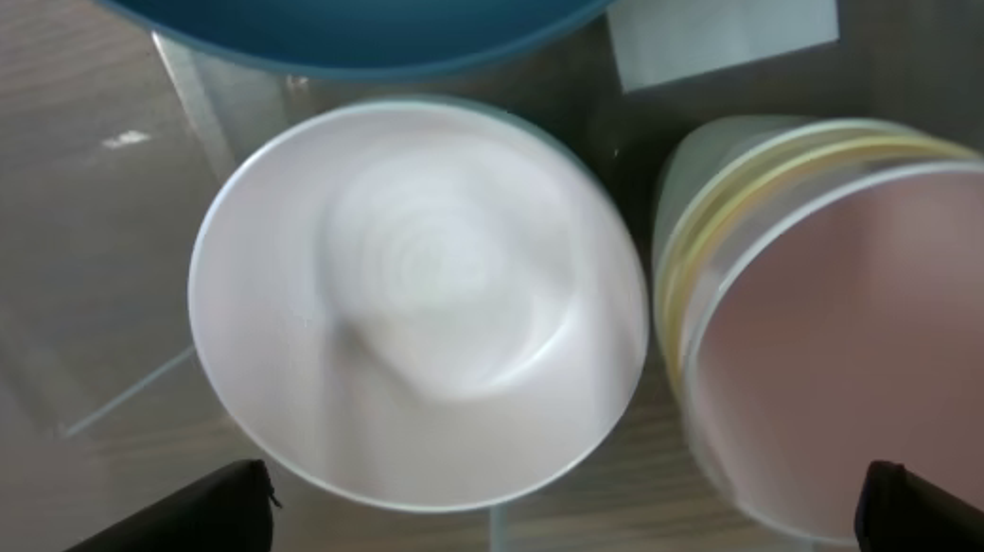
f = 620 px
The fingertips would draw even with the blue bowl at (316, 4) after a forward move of 122 mm.
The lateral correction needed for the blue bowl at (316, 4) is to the left.
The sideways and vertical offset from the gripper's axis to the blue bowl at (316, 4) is 73 mm left and 64 mm up.
